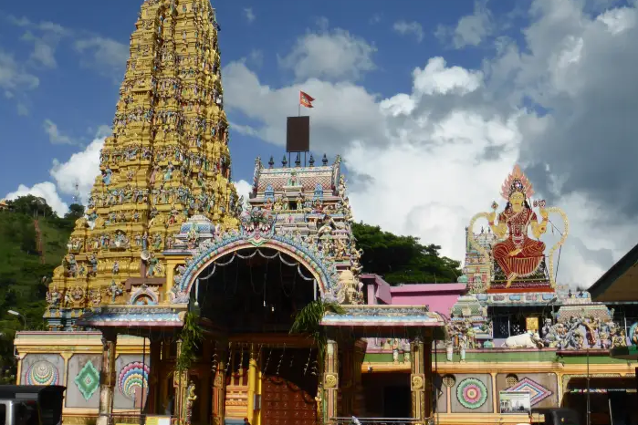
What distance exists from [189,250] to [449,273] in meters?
47.4

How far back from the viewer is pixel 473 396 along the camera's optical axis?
88.1 ft

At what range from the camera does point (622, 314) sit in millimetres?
44099

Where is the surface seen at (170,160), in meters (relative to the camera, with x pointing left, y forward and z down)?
(10.90, 53.14, -3.85)

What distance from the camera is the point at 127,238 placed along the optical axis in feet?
167

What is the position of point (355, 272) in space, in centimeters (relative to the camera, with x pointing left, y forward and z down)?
(-124, 2491, 204)

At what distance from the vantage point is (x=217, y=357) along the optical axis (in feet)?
79.7

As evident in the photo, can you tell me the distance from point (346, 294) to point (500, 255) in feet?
83.0

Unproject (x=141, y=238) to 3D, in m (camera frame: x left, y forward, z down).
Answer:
(12.38, 50.66, 1.82)

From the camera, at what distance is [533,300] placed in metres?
43.4

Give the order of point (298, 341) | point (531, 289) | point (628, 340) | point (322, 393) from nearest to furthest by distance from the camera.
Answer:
point (322, 393) < point (298, 341) < point (628, 340) < point (531, 289)

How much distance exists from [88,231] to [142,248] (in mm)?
6034

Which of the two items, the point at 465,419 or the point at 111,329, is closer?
the point at 111,329

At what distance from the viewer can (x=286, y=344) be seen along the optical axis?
80.6ft

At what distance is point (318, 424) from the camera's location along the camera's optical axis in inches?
921

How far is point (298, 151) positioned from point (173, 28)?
892 inches

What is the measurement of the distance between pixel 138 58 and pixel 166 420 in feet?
135

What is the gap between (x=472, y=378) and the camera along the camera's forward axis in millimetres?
26896

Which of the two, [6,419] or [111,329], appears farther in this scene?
[111,329]

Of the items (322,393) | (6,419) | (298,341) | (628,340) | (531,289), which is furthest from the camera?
(531,289)

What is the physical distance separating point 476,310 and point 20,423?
20878mm

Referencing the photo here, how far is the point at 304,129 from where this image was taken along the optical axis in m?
43.5

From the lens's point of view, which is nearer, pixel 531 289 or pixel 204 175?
pixel 531 289
